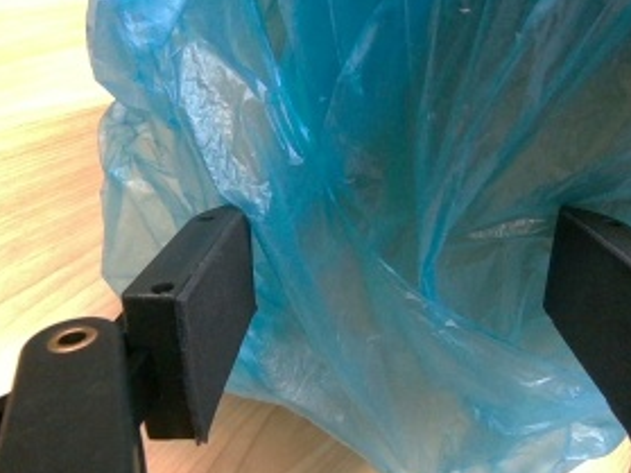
From the viewpoint of this photo, the spot at (629, 415) is 7.4cm away.
Between the spot at (525, 413) and the draped bag @ (410, 179), the one that comes first in depth is the draped bag @ (410, 179).
As far as I can tell, the spot at (471, 175) is 9.5cm from the camera.
With the spot at (245, 69) set to zero depth, the spot at (82, 5) sits at 24.2cm.
The distance between the lens and the spot at (159, 356) is 7.3cm.
Relative to the camera, the spot at (82, 202) sits at a depth of 24.7cm.
